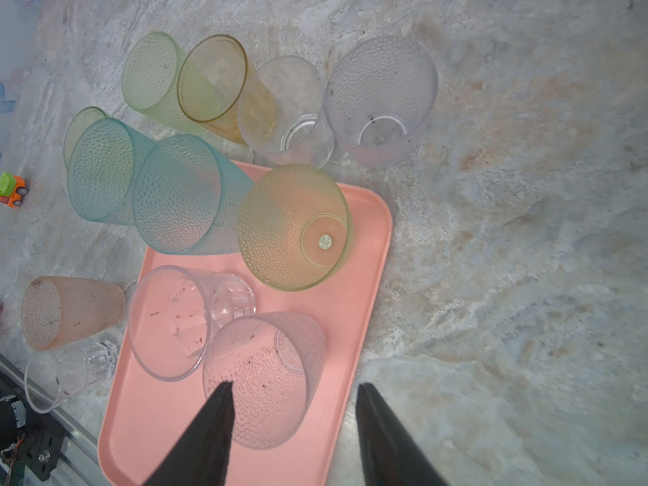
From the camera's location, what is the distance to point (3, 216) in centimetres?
42.0

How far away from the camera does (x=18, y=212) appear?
40.8cm

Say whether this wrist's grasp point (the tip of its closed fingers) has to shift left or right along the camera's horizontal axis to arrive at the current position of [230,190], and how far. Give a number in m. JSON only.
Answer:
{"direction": "left", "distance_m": 0.052}

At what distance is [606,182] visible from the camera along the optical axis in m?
0.223

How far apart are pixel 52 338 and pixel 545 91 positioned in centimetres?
50.1

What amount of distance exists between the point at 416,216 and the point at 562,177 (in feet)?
0.349

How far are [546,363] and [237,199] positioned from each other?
25.5 centimetres

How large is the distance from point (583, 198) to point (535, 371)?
12.7cm

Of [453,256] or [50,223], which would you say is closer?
[453,256]

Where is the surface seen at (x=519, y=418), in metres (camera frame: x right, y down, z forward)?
(0.147, 0.124, 0.224)

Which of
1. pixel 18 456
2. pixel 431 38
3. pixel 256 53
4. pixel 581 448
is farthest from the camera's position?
pixel 18 456

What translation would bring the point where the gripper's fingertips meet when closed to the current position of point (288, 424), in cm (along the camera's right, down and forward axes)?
(-1.1, 5.4, 7.2)

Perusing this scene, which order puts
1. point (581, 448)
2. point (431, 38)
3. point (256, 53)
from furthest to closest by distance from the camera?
point (256, 53) > point (431, 38) > point (581, 448)

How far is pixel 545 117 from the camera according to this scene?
0.236m

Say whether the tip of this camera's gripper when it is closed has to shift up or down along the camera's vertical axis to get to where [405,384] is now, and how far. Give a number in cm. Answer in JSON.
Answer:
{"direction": "down", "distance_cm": 6.4}

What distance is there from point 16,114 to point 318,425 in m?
0.684

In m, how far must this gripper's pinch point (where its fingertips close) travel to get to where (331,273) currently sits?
0.083

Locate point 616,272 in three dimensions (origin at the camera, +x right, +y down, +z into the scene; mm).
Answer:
(206, 20, 218)

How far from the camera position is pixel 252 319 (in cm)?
17.5

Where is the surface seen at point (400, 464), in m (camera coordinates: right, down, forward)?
(0.017, 0.047, 0.063)

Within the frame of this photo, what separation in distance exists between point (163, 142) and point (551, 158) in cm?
29.5

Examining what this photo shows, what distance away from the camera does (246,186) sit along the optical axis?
19.7 centimetres

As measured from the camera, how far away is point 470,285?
0.239 metres

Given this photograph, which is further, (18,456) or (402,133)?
(18,456)

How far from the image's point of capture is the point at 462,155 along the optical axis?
0.814 feet

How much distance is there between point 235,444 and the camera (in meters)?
0.276
